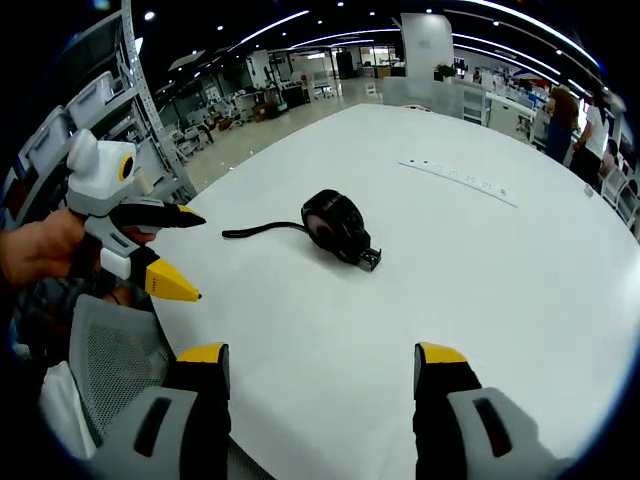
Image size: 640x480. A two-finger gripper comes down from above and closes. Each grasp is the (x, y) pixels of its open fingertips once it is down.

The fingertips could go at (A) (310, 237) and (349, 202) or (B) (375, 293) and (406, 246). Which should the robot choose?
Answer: A

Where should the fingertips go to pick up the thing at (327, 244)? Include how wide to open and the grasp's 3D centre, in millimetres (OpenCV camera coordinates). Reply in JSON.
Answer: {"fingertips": [[298, 217], [366, 216]], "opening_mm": 90, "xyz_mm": [10, -39, 274]}

